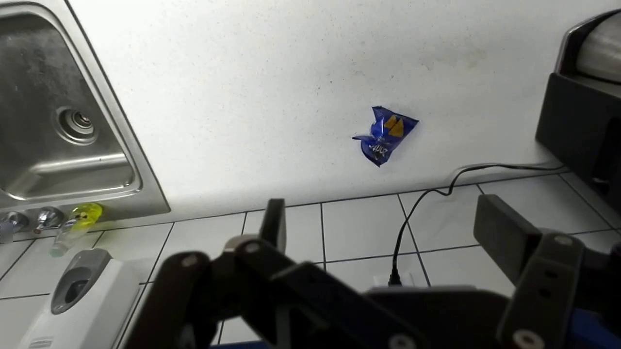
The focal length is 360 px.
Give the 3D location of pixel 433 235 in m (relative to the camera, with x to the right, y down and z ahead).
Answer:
(0.263, 0.133, 0.778)

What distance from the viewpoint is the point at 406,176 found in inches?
34.96

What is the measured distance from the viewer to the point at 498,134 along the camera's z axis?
2.694 feet

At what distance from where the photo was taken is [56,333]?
1.921 ft

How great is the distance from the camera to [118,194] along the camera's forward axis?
2.991ft

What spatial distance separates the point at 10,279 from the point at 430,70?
3.512 feet

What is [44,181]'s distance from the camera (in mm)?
974

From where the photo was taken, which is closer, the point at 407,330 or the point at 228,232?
the point at 407,330

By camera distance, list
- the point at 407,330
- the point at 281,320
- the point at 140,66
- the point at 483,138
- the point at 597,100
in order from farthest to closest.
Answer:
the point at 483,138, the point at 140,66, the point at 597,100, the point at 281,320, the point at 407,330

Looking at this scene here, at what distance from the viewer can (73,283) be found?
0.674 m

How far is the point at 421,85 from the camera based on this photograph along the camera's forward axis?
751 mm

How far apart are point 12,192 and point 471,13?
118.7 cm

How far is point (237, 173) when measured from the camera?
2.885ft

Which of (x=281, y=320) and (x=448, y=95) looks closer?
(x=281, y=320)

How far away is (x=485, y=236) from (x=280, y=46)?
63.6 cm

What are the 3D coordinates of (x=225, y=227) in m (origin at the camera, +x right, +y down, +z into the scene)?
(-0.223, 0.134, 0.910)

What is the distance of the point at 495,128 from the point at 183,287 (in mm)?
858

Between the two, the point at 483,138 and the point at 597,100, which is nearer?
the point at 597,100

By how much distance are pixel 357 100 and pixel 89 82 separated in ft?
1.883

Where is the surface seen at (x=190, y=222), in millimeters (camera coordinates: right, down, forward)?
(-328, 128, 952)

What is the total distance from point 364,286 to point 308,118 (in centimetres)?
37.6

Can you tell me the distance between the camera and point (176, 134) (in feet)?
2.680

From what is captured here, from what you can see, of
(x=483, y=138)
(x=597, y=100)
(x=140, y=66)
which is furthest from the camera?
(x=483, y=138)
